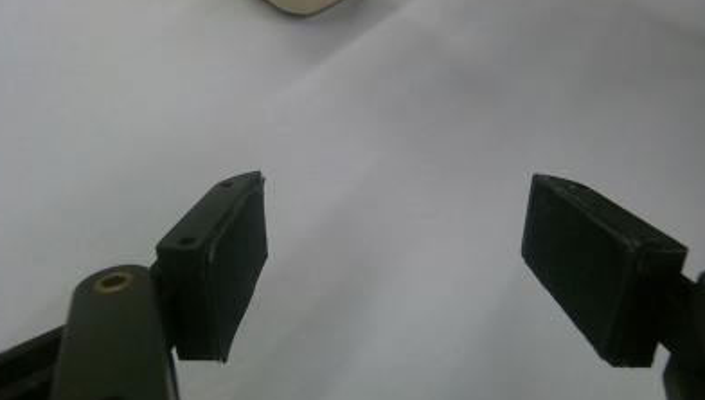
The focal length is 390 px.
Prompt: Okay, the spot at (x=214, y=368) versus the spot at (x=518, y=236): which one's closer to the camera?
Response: The spot at (x=214, y=368)

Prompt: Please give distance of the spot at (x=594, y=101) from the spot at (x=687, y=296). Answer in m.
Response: 0.227 metres

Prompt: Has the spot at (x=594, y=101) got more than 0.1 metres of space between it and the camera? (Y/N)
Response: Y

